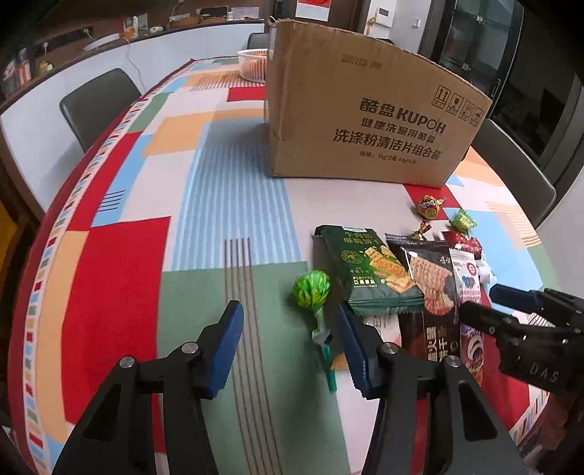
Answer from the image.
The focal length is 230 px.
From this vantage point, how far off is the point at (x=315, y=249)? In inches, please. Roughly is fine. Around 7 in
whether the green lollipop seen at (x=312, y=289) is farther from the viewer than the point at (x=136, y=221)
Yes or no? No
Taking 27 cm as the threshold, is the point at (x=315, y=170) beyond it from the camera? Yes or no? No
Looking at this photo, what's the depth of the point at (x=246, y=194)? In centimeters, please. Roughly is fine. Around 20 cm
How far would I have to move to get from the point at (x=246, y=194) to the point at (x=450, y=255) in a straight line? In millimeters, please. Around 192 mm
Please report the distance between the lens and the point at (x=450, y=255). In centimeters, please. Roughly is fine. Around 16 cm
